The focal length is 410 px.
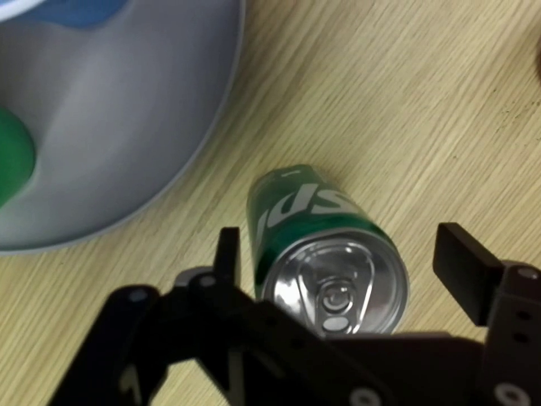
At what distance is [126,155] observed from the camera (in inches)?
9.05

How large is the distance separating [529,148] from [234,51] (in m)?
0.185

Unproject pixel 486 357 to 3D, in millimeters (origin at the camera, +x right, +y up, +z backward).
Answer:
(42, -30, -81)

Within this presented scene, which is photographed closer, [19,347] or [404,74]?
[404,74]

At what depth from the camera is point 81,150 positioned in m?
0.228

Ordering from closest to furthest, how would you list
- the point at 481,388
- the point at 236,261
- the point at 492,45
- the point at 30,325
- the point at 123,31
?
the point at 481,388 < the point at 236,261 < the point at 123,31 < the point at 492,45 < the point at 30,325

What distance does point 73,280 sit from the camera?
254 mm

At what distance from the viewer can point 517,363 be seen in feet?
0.263

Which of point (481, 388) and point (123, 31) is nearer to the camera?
point (481, 388)

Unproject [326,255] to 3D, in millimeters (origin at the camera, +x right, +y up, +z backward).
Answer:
(20, -19, -151)

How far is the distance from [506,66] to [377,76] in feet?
0.245

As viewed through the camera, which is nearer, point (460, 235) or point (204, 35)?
point (460, 235)

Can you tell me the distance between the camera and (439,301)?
0.917ft

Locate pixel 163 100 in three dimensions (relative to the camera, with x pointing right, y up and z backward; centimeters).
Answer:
(-5.8, 5.6, -22.3)

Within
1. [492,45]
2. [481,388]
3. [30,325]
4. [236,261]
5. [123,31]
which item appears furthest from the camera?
[30,325]

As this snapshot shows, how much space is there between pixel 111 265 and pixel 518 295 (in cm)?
21.7

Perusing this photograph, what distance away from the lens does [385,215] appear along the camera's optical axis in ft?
0.849

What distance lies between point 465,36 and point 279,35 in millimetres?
104

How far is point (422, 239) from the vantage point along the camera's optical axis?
26.6 cm

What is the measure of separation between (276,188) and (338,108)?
0.219 ft

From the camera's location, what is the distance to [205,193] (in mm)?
245

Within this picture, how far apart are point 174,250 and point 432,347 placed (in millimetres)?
186

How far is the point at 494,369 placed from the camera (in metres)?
0.078
